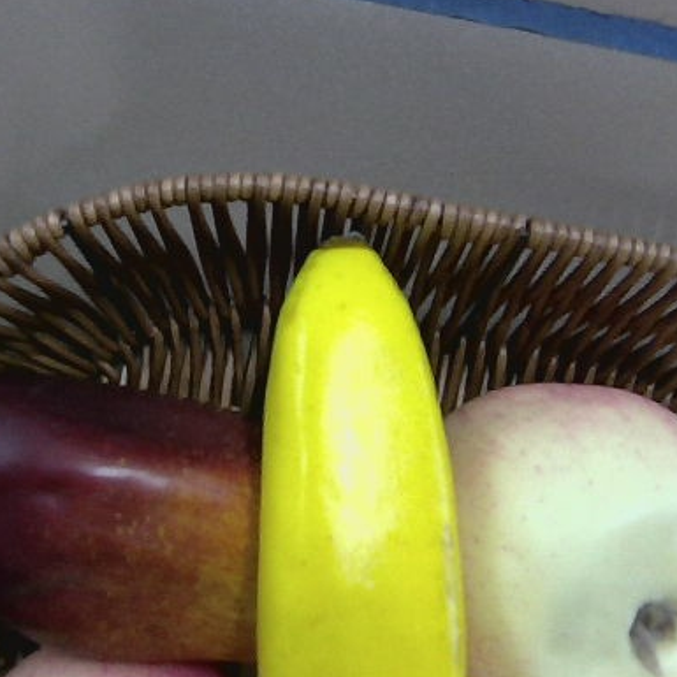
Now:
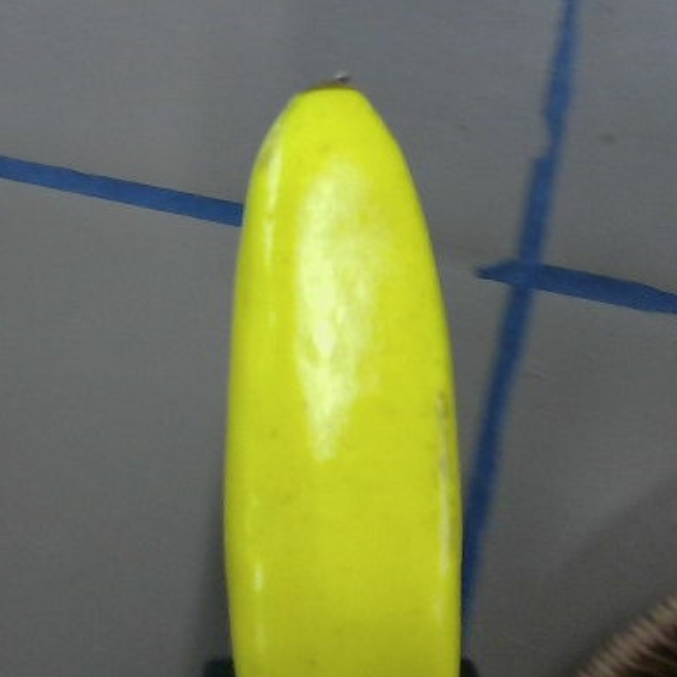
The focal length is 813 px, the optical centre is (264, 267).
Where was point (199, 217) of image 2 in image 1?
out of view
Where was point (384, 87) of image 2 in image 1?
out of view
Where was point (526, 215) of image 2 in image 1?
out of view
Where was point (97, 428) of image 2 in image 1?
out of view
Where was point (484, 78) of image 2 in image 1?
out of view
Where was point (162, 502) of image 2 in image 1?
out of view
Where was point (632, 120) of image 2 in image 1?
out of view
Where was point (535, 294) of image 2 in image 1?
out of view
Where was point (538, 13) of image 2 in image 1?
out of view
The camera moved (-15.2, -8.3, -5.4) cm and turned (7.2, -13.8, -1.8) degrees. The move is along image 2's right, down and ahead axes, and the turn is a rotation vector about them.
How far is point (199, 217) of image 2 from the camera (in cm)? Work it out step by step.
In image 1: out of view, so can't triangulate
Estimated depth ≈ 35.2 cm
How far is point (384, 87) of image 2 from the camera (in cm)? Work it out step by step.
In image 1: out of view, so can't triangulate
Estimated depth ≈ 33.6 cm
